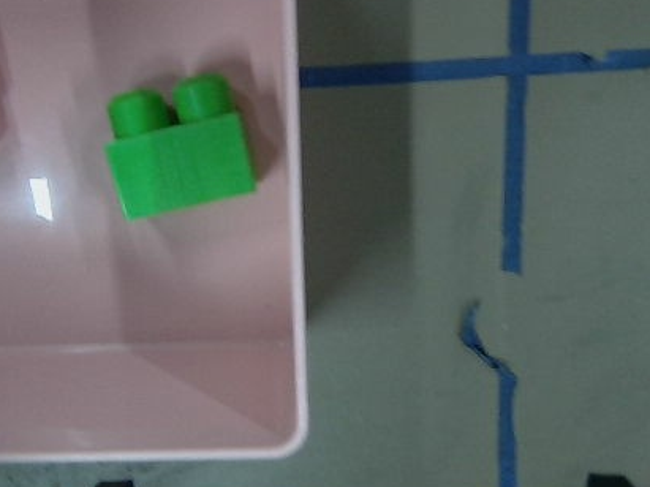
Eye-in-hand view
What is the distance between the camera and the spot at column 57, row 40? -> 0.350 m
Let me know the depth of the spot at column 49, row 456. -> 0.293 m
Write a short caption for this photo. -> Green toy block in a pink bin
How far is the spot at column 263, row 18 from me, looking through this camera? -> 0.346 m
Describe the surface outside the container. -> It is a plain grayish surface marked with strips of blue tape.
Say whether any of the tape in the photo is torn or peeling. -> Yes, a strip of the tape is torn and curling up.
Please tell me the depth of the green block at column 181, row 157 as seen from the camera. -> 0.334 m
